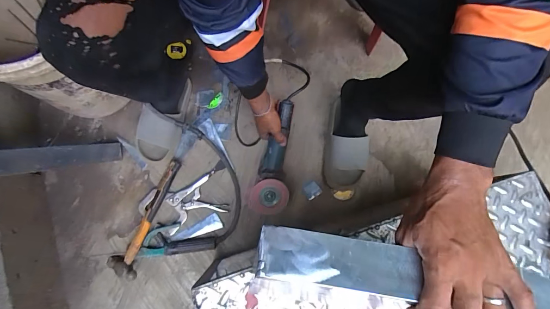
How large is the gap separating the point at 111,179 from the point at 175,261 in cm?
29.6

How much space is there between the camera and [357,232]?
0.563 metres

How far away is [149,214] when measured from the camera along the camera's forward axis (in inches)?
31.55

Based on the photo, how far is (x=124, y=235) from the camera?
83.4 cm

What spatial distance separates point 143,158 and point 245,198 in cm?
30.4

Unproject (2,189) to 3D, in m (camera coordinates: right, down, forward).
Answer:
(-0.624, 0.079, 0.693)

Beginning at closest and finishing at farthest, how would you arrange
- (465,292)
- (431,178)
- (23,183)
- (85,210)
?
(465,292) → (431,178) → (23,183) → (85,210)

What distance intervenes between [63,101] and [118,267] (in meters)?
0.430

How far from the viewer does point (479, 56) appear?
1.016ft

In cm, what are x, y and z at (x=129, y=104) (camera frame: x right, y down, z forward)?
(-43.2, -14.8, 90.9)

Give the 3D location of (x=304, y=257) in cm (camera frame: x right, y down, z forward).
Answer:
(2.9, 9.9, 29.5)

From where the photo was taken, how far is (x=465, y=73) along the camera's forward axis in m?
0.315

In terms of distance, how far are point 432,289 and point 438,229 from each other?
0.177ft

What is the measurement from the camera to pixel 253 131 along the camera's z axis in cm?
91.8

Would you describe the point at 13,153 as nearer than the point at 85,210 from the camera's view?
Yes

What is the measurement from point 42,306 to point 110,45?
2.179ft

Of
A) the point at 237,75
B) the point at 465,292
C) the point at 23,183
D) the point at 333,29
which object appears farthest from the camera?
the point at 333,29

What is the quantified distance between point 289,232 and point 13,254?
2.258ft

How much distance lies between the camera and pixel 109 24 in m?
0.337

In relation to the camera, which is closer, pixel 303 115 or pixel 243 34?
pixel 243 34

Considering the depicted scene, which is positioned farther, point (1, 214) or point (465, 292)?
point (1, 214)

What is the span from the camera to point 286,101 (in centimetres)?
78.3

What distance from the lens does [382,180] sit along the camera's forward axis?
898 mm
